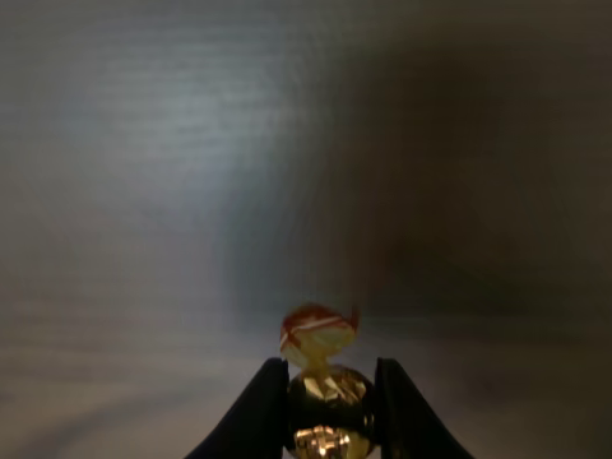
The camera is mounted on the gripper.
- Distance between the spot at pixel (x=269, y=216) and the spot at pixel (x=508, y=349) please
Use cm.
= 9.4
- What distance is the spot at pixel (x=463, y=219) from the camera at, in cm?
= 12.9
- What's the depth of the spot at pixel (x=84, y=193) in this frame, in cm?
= 13.6
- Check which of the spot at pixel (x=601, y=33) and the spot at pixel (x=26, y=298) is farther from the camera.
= spot at pixel (x=26, y=298)
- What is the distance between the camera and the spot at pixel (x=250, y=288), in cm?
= 14.0
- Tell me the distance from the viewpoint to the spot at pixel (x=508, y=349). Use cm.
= 13.9
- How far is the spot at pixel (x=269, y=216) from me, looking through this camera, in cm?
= 13.3
